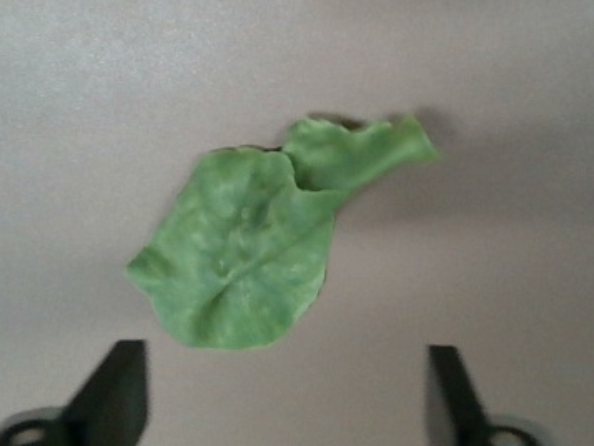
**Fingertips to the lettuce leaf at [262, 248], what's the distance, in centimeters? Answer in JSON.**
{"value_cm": 11}

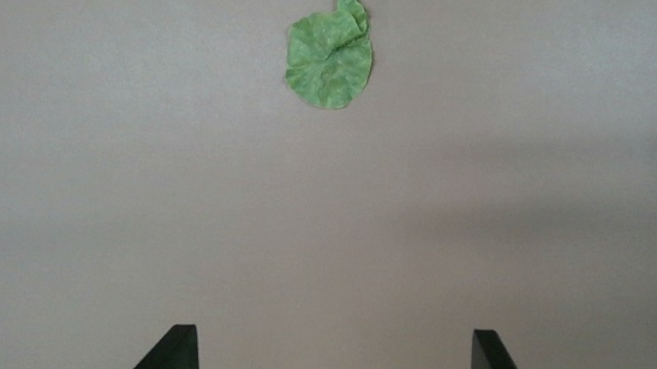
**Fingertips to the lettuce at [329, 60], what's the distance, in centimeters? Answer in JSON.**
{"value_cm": 45}

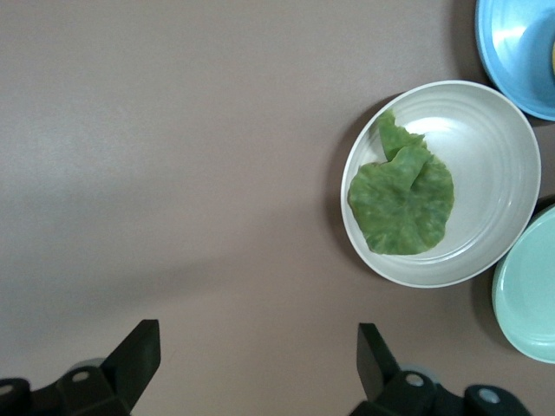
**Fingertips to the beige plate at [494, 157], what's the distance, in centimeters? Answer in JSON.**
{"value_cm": 30}

